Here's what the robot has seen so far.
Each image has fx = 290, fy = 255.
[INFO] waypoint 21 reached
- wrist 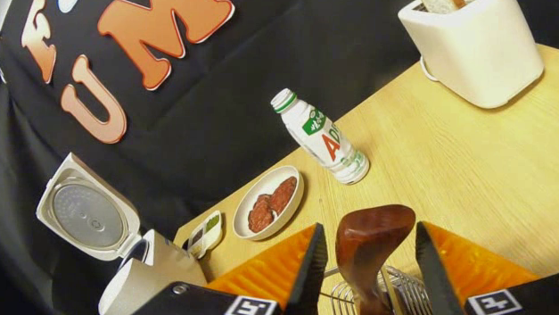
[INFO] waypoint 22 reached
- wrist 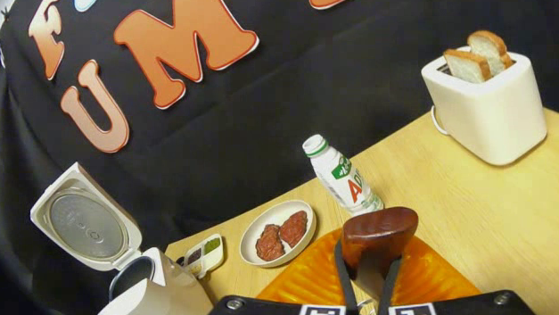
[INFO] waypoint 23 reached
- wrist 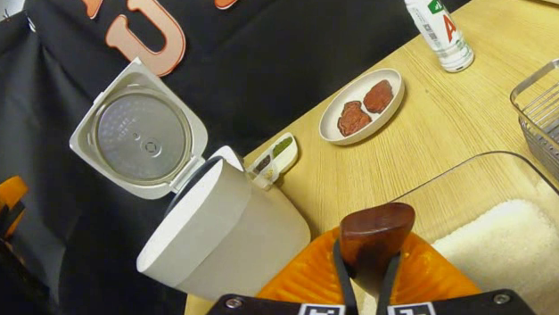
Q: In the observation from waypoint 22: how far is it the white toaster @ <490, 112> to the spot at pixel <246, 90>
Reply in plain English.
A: Looks like 572 mm.
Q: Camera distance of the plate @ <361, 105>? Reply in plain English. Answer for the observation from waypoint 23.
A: I'd estimate 557 mm.
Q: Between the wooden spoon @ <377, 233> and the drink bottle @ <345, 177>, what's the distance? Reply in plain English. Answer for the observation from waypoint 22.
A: 338 mm or so.
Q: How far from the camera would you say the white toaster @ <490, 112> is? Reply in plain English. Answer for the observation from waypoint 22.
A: Somewhere near 298 mm.
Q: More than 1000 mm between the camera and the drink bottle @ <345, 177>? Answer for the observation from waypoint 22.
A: nope
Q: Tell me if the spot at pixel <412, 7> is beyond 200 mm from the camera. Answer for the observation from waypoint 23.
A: yep
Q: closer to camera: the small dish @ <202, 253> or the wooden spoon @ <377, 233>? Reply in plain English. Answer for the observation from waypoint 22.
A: The wooden spoon is nearer.
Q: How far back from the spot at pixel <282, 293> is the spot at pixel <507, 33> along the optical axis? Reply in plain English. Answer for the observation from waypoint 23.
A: It's 239 mm farther away.
